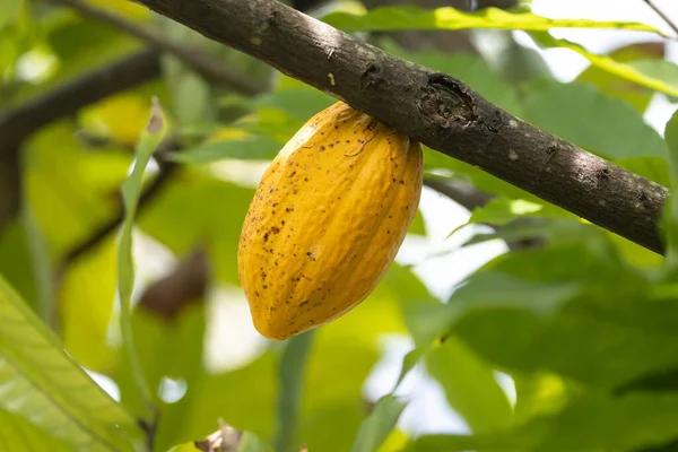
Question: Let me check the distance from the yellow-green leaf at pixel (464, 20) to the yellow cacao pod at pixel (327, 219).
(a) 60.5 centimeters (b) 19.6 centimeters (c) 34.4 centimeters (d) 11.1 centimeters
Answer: b

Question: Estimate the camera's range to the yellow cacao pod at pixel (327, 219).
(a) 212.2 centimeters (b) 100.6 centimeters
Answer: b

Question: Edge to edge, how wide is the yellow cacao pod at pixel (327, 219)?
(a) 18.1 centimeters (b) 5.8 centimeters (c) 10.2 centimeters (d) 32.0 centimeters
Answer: c

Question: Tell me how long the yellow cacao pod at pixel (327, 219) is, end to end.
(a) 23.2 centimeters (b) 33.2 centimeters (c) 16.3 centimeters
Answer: c

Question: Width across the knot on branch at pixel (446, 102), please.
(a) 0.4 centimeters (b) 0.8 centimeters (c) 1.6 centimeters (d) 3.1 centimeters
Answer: d

